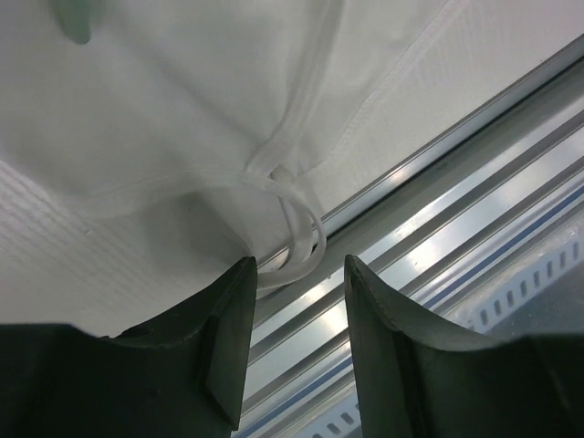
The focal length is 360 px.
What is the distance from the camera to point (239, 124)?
4.84 inches

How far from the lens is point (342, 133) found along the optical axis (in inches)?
5.49

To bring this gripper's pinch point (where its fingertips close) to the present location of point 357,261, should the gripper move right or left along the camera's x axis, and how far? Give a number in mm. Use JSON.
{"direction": "right", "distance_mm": 23}

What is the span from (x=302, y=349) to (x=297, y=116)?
120 millimetres

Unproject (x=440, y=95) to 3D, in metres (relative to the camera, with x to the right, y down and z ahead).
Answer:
(0.060, -0.052, 0.148)

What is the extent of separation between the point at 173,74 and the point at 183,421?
0.094 meters

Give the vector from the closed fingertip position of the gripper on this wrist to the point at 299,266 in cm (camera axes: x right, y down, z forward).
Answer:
(0.0, 0.2, 1.3)

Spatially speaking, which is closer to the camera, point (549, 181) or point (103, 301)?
point (103, 301)

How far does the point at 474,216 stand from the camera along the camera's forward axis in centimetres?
18.9

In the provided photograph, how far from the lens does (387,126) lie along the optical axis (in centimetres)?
14.5

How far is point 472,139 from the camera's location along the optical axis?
17.2cm

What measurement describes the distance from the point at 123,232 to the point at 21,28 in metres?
0.064

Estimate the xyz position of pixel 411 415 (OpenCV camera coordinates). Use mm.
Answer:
(20, 35, 63)

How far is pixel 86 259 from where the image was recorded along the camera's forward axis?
0.411 ft

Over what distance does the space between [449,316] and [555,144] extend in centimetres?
11.3

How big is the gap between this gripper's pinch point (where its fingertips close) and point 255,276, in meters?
0.018

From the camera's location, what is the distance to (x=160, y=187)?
4.84 inches

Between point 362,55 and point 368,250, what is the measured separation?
3.43 inches

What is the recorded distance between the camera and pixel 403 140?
15.2 cm

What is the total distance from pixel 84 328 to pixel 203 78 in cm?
10.5

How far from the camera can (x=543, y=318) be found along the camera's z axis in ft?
0.875

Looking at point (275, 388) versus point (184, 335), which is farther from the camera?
point (275, 388)

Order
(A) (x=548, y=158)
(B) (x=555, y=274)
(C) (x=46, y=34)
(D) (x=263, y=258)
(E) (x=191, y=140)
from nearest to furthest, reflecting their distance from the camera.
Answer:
(C) (x=46, y=34), (E) (x=191, y=140), (D) (x=263, y=258), (A) (x=548, y=158), (B) (x=555, y=274)

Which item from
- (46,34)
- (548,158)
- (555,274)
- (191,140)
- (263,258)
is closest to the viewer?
(46,34)

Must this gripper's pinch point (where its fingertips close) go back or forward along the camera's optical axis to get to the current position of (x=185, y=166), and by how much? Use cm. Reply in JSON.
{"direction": "back", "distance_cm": 2.6}

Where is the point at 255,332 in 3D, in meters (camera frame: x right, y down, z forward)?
(-0.020, 0.054, 0.170)

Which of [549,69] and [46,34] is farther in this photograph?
[549,69]
